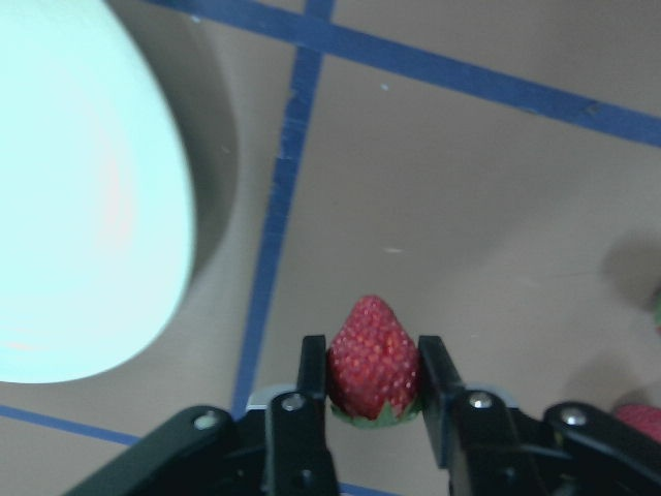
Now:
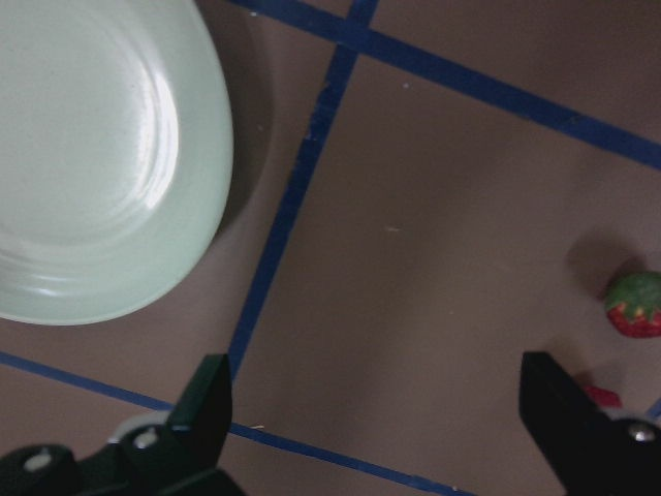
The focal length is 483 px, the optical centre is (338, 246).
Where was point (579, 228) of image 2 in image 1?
[614, 231]
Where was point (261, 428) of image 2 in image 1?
hidden
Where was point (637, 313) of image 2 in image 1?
out of view
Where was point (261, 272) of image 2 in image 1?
[252, 306]
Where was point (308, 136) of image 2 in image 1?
[281, 155]
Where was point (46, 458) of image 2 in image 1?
on the gripper
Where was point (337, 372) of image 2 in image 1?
hidden
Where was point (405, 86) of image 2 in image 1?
[384, 86]
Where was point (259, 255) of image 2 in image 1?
[247, 289]
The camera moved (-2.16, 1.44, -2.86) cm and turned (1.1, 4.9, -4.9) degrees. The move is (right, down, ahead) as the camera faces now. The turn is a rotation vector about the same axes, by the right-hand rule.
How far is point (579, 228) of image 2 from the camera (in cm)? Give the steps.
Same point in image 1: (614, 231)
Lens distortion: small
Without the rotation = (614, 231) rotated by (-1.1, -4.9, 4.9) degrees = (562, 262)
Shift in y = 262 − 228 = 34 px
Pixels from centre = 262 − 246 = 16 px
Depth = (focal length × move down − pixels from centre × move ahead) / shift = (483 × 1.44 − 16 × (-2.86)) / 34 = (695.52 − (-45.76)) / 34 = 741.28 / 34 = 21.8 cm
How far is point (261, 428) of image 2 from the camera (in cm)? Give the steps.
Same point in image 1: hidden, so can't triangulate
Depth ≈ 29.9 cm
